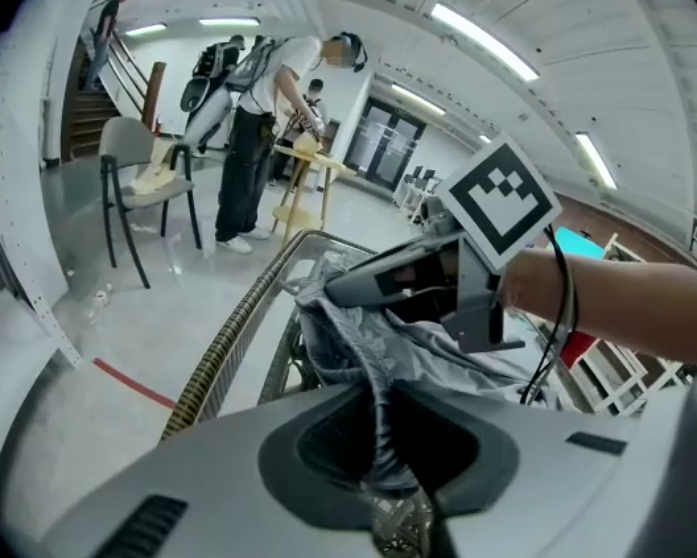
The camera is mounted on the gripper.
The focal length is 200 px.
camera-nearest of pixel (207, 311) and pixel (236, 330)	pixel (236, 330)
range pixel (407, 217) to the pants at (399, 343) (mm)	4850
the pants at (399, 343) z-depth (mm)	200
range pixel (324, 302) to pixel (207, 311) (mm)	996
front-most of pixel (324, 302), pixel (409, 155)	pixel (324, 302)
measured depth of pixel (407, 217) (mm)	4581
